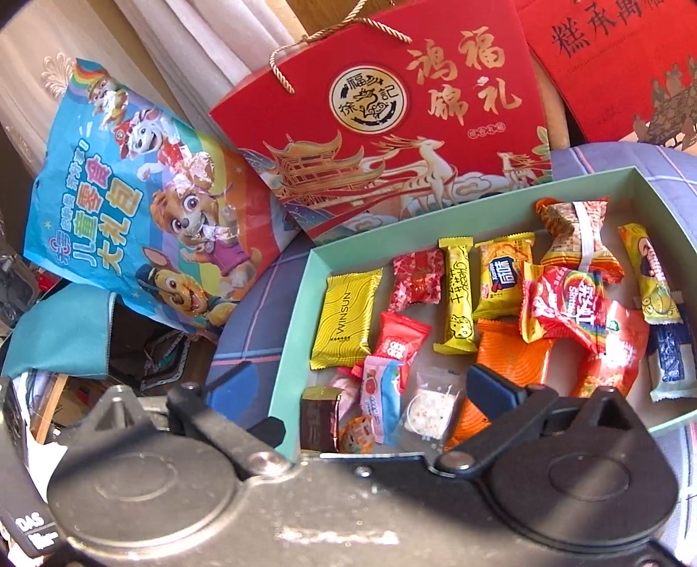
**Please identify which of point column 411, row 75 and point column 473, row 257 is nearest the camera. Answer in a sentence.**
Depth-wise, of point column 411, row 75 and point column 473, row 257, the nearer is point column 411, row 75.

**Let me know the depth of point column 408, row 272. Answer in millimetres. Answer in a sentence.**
Measured from the camera, point column 408, row 272 is 346 mm away.

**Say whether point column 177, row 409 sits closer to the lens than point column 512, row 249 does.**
yes

